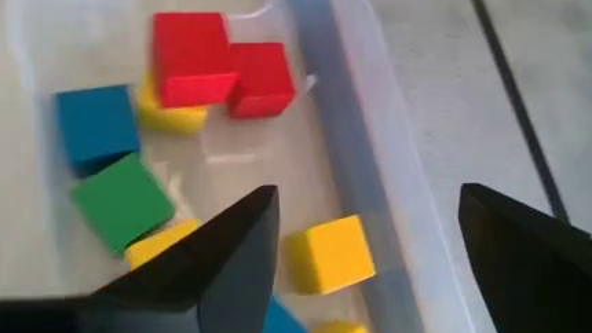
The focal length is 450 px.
Suppose you tipped the photo onto its side so its top edge faced right. Which of the blue block @ [95, 110] or the green block @ [125, 205] would sit nearer the left edge?
the green block
Someone behind the camera has a finger on the yellow block @ [326, 251]. Should I tell them to slide it left or right to reach the green block @ [125, 205]?
left
Is the green block @ [125, 205] closer to the image's right edge than to its left edge?
no
If a crop mistakenly cut the blue block @ [95, 110] out of the photo, which half was removed, right or left?
left
Horizontally in the camera view, the space between the yellow block @ [326, 251] and the blue block @ [95, 110] lies on which side of the blue block @ [95, 110], right or left?
right
